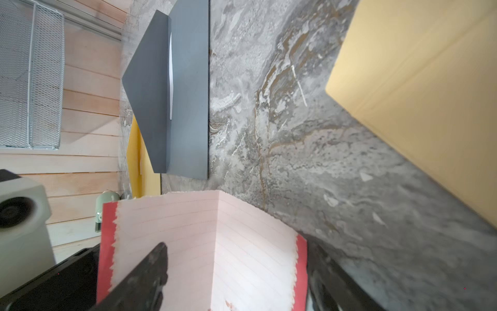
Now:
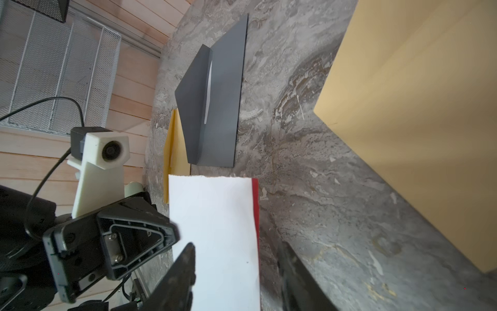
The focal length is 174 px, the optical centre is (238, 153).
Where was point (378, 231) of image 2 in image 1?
out of view
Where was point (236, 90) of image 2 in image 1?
[203, 69]
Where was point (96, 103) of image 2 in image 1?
[46, 103]
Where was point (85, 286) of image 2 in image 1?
moved
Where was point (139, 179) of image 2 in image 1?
[115, 186]
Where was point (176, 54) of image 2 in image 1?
[135, 32]
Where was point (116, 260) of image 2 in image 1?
moved
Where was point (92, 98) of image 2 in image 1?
[38, 97]
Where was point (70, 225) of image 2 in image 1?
moved
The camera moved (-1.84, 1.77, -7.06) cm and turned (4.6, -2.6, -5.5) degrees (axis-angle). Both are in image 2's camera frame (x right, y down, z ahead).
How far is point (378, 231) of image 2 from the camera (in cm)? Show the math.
Match in image 1: out of view, so can't triangulate
Depth by eye ≈ 11.8 cm
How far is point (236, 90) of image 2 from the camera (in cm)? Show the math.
Match in image 1: (203, 69)
Lens distortion: small, but non-square pixels can throw off triangulation
Depth by eye ≈ 26.8 cm
